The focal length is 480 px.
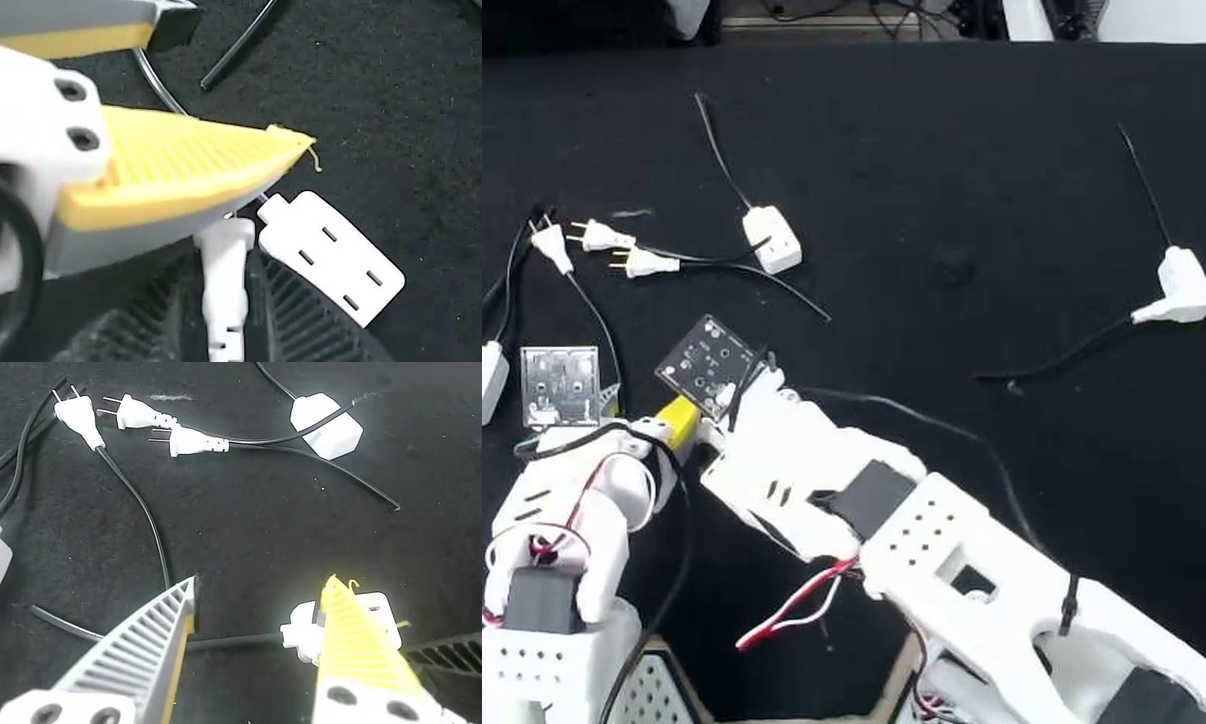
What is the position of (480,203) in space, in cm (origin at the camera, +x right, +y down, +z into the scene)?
(9.7, 0.9, 19.4)

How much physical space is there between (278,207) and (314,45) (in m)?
0.077

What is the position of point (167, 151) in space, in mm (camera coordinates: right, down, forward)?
(-14, -6, 91)

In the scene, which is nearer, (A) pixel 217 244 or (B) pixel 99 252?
(B) pixel 99 252

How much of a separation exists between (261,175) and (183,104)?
108 mm

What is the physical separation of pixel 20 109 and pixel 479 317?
177 millimetres

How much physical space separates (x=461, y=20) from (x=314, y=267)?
0.133 meters

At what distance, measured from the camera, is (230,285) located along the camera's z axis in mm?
115

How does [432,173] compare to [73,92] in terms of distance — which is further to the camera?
[432,173]

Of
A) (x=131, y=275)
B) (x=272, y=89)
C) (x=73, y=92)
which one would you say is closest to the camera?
(x=73, y=92)

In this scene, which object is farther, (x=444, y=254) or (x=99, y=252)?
(x=444, y=254)

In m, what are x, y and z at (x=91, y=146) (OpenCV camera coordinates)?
(-0.024, -0.006, 0.078)

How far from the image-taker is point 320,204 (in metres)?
0.176

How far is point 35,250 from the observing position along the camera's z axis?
0.263ft

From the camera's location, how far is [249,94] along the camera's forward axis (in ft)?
0.672

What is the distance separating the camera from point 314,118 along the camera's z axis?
0.664 feet

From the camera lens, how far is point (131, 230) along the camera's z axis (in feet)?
0.283

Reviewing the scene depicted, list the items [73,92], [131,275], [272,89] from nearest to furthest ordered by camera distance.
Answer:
[73,92], [131,275], [272,89]

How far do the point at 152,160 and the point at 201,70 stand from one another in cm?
12.7

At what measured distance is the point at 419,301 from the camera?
0.601 ft

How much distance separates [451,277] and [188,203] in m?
0.138

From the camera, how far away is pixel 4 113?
0.230 feet

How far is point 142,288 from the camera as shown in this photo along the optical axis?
0.107m
